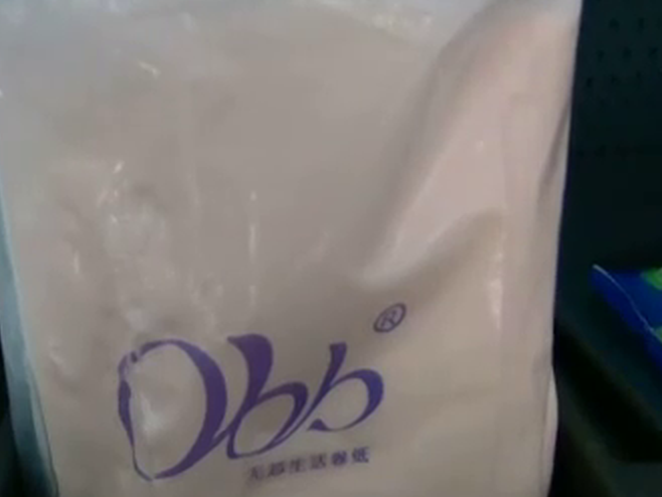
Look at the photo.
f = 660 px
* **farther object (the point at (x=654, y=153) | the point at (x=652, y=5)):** The point at (x=654, y=153).
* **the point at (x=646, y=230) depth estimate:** 62.0 cm.
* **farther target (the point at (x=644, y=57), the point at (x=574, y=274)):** The point at (x=644, y=57).
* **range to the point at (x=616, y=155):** 70.9 cm.
